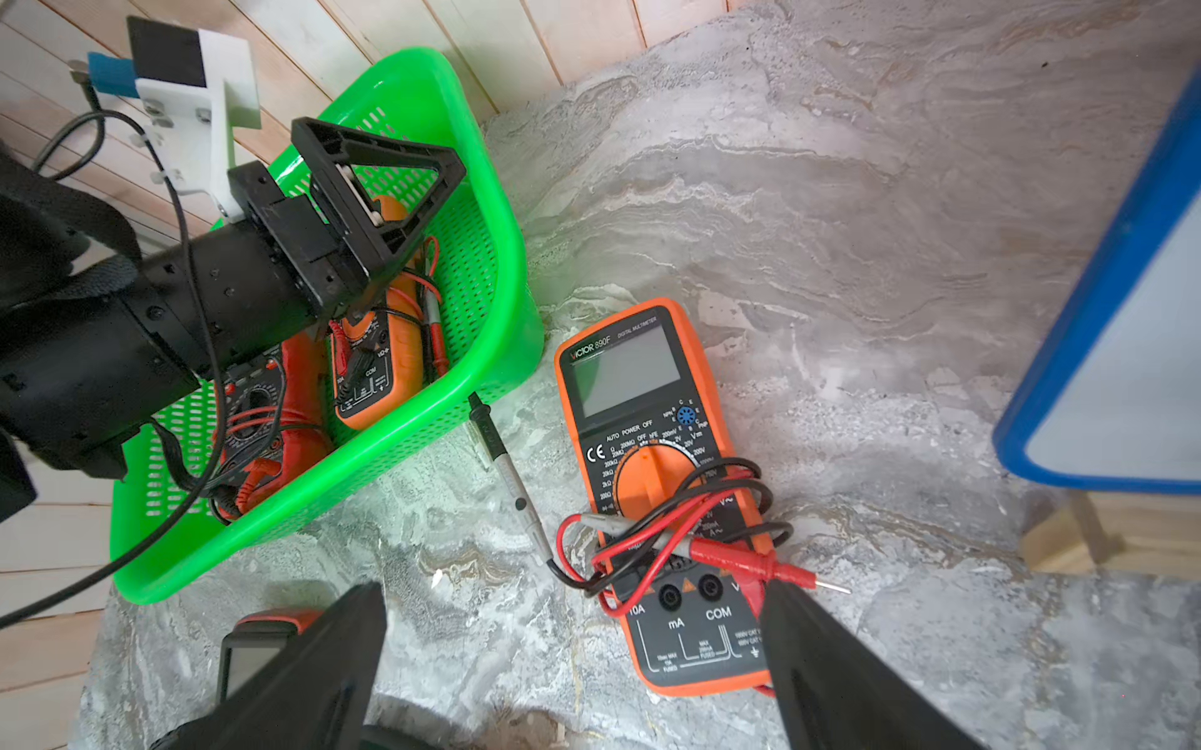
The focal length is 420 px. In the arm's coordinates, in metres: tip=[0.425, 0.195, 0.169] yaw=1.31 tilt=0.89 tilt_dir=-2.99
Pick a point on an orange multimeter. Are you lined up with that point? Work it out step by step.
Orange multimeter: at (657, 469)
Where the gripper would land if it went straight down: (685, 568)
Offset right in the image ~ -0.011 m
Offset up in the image ~ 0.041 m
Image right, in the arm's axes = (cos(yaw), sin(yaw)) = (cos(1.31), sin(1.31)) = (0.258, 0.966)
Image up, in the arm's axes = (-sin(yaw), cos(yaw)) = (-0.966, 0.258)
Move = offset right * image right + offset up * image up = -0.011 * (0.258, 0.966) + 0.041 * (-0.966, 0.258) = (-0.042, 0.000) m
Goal = tip + move = (0.425, 0.195) + (-0.042, 0.000) = (0.383, 0.195) m
Length of the move = sqrt((-0.042)**2 + 0.000**2) = 0.042 m
Lined up (within 0.02 m)? 0.042 >= 0.02, so no
